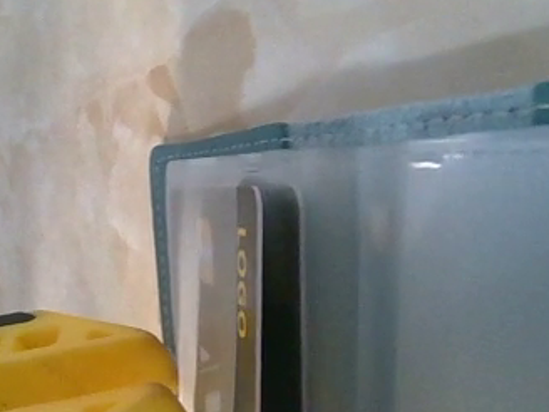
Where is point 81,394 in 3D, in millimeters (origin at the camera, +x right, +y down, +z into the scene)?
(-41, 39, 133)

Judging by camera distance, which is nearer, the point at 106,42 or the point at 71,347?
the point at 71,347

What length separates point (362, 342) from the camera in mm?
101

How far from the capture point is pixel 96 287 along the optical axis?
189 millimetres

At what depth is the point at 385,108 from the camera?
101 millimetres

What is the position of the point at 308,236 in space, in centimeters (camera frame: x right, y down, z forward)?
(0.6, 0.5, 11.2)

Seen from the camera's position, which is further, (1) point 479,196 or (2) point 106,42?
(2) point 106,42

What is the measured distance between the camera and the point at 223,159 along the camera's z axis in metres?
0.13

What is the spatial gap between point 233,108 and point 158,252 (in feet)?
0.14

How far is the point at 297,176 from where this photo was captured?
115 millimetres

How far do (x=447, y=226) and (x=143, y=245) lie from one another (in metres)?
0.09

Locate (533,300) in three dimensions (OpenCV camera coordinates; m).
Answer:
(0.030, 0.011, 0.078)

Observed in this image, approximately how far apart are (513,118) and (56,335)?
105mm

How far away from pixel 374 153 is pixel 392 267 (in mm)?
17

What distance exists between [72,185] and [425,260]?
13.3 centimetres

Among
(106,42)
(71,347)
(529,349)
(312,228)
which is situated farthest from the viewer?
(106,42)

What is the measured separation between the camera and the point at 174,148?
5.85 inches

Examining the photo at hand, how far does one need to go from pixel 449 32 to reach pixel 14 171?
187 millimetres

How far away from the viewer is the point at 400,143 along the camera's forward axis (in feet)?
0.32

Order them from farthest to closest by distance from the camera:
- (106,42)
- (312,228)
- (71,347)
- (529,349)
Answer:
1. (106,42)
2. (71,347)
3. (312,228)
4. (529,349)

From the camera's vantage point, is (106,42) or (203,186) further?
(106,42)

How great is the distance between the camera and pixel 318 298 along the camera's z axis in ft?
0.36

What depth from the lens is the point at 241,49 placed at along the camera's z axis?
0.13 meters
